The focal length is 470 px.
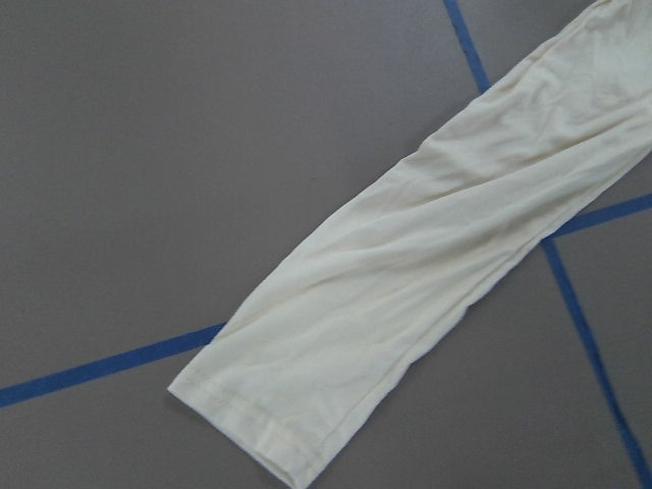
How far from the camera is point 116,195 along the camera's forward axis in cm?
29.8

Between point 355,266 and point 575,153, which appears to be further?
point 575,153

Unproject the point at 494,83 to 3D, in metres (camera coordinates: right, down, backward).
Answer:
(0.123, -0.120, -0.346)

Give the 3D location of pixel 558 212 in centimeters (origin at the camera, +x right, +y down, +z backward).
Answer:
(16.1, -2.4, -32.9)

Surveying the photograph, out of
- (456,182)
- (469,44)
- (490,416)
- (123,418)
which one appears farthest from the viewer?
(469,44)

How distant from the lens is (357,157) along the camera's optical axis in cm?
32.2

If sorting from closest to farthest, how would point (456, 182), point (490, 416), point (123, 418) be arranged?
point (123, 418) → point (490, 416) → point (456, 182)

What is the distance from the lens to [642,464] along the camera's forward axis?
0.303 m

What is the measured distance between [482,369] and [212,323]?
17.3 centimetres

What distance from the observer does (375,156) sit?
1.064 feet

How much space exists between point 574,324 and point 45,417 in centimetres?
33.2

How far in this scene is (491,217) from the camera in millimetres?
315

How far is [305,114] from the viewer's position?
32.4 centimetres

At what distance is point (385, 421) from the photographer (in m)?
0.290

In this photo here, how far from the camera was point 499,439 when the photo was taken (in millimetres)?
296

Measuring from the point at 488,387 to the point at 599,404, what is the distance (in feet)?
0.251

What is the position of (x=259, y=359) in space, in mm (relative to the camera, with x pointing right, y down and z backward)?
(-40, 67, -285)

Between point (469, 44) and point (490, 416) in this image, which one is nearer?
point (490, 416)

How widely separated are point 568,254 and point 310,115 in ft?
0.663

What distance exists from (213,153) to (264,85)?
60 millimetres

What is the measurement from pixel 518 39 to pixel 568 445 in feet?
0.948

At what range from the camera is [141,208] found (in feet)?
0.978

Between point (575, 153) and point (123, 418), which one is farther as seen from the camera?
point (575, 153)
